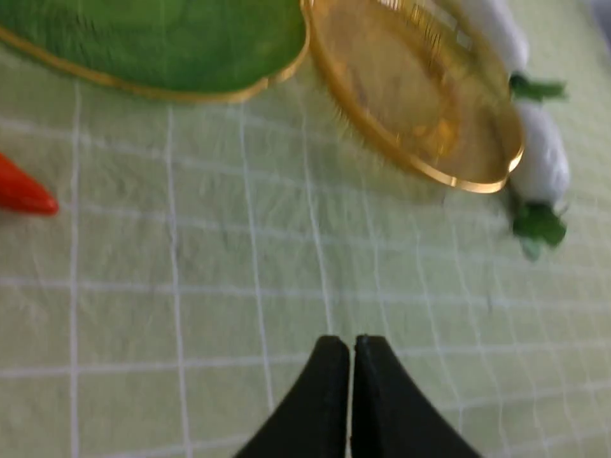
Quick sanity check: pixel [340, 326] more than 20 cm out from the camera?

Yes.

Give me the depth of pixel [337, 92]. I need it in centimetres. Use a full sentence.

The z-distance from the camera to pixel [337, 92] is 42.2 cm.

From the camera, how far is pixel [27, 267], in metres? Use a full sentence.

The range from the camera to pixel [27, 267] is 0.254 m.

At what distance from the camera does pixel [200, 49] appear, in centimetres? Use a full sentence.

Looking through the camera, pixel [200, 49] is about 36.9 cm away.

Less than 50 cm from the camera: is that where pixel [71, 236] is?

Yes.

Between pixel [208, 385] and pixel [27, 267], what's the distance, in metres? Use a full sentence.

The vector from pixel [208, 385] to pixel [27, 267] has a length of 0.097 m.

